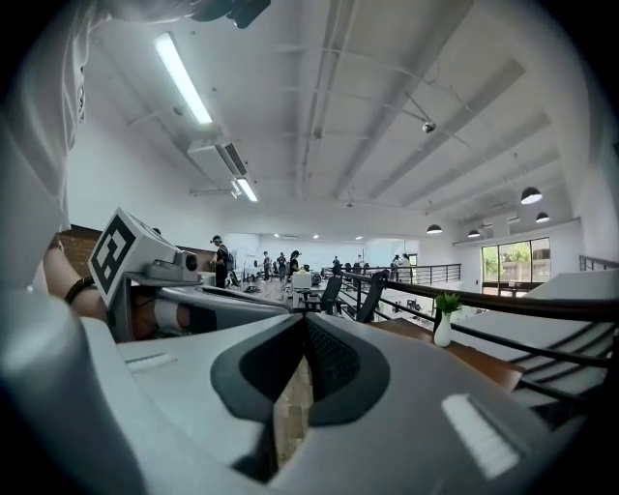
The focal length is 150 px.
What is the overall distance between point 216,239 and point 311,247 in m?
3.654

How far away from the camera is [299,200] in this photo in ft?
16.671

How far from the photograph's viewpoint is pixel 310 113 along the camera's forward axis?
1844mm

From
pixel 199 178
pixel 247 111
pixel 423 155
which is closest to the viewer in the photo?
pixel 247 111

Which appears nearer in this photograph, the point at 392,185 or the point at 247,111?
the point at 247,111

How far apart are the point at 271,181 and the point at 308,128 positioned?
7.339ft

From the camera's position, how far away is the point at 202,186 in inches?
138.75

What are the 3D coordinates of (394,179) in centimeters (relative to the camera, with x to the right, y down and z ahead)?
(261.8, -187.2, 381.4)

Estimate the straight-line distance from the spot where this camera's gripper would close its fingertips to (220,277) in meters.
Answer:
3.997

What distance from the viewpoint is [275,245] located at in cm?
622.9

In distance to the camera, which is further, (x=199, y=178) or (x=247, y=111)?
(x=199, y=178)

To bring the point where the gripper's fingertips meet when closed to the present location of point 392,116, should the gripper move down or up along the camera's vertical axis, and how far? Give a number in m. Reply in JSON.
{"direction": "up", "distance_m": 2.162}

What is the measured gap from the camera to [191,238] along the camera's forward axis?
3.373 meters

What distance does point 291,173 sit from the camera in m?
3.756

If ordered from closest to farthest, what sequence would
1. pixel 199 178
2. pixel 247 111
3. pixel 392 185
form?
pixel 247 111, pixel 199 178, pixel 392 185

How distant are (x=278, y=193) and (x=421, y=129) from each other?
4.375 m

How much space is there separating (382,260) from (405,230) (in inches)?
61.61

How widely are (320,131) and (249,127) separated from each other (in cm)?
130.1

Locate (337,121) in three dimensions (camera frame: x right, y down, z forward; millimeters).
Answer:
(560, -2214, 2217)

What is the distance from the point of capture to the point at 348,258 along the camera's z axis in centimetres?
605.1

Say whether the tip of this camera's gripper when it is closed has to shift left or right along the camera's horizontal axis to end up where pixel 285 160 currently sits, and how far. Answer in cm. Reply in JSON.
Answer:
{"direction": "left", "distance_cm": 48.7}

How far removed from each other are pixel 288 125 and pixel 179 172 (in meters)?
2.811

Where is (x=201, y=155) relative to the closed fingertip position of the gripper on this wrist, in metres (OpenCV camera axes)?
(-1.743, -1.502, 1.821)

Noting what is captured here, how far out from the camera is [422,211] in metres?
5.115

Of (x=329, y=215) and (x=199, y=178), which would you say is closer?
(x=199, y=178)

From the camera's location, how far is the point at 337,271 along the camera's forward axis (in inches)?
88.52

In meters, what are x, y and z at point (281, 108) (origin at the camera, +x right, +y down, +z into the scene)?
(-0.398, -2.157, 1.874)
